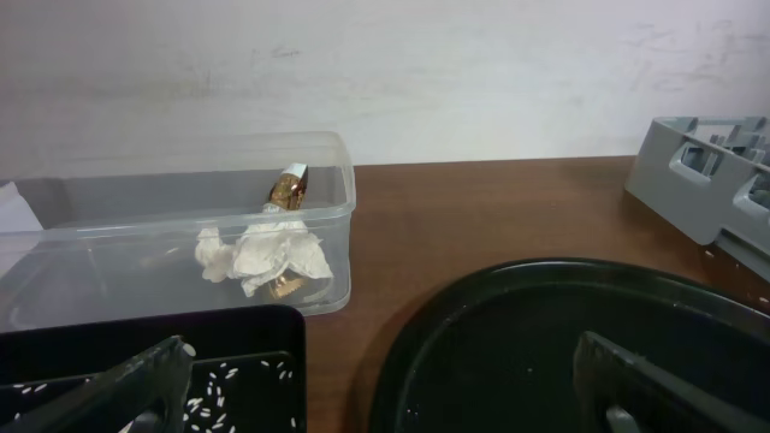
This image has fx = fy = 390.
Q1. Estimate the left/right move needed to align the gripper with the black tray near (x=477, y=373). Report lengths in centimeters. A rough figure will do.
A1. 7 cm to the right.

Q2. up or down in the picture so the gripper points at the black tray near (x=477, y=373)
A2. Down.

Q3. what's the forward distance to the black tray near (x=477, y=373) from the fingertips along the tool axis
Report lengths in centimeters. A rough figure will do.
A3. About 14 cm.

